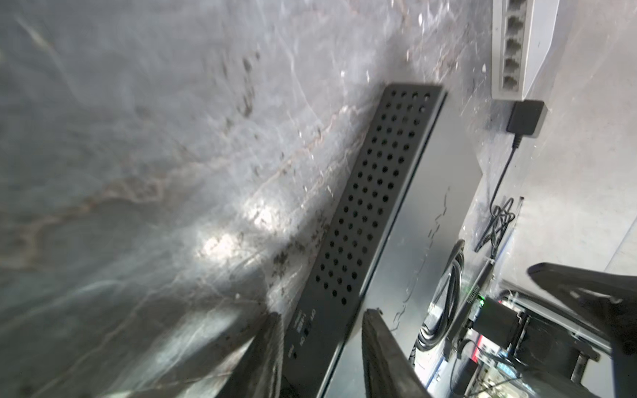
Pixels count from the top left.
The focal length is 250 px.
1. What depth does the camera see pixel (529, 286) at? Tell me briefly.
685 millimeters.
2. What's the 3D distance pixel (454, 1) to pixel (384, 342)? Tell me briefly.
Just about 153 millimeters.
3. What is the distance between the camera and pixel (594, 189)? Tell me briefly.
Looks like 492 millimeters.
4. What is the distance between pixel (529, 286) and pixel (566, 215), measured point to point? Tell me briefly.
Just about 240 millimeters.
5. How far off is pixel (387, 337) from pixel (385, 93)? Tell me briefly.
About 88 millimeters.
